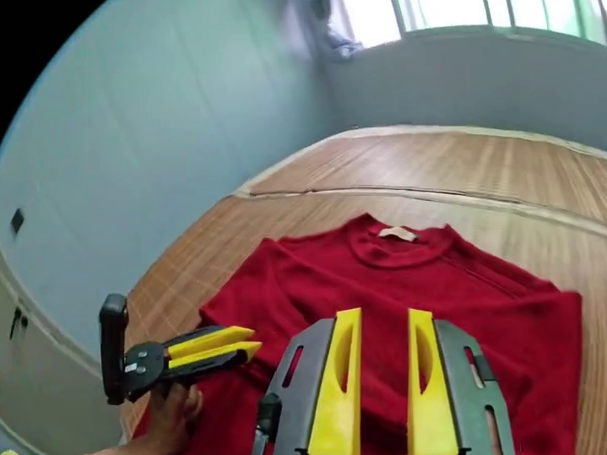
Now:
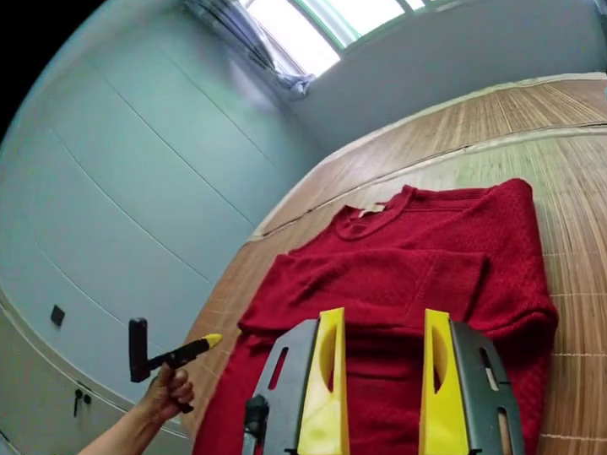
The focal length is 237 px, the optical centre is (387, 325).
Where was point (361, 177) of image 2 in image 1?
[384, 179]
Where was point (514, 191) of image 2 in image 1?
[570, 304]
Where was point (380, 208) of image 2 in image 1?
[409, 235]
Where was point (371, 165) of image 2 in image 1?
[398, 167]
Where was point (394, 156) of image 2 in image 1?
[427, 170]
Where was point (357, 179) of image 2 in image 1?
[378, 178]
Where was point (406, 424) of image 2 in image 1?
out of view
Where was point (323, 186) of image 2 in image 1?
[335, 165]
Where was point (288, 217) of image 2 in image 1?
[285, 185]
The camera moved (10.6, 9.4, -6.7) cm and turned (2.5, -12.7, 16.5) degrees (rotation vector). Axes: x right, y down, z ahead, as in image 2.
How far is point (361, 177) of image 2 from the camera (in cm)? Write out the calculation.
Same point in image 1: (384, 179)
Lens distortion: too large to triangulate
Depth by eye ≈ 73.3 cm
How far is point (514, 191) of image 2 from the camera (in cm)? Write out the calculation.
Same point in image 1: (570, 304)
Lens distortion: too large to triangulate
Depth by eye ≈ 26.5 cm
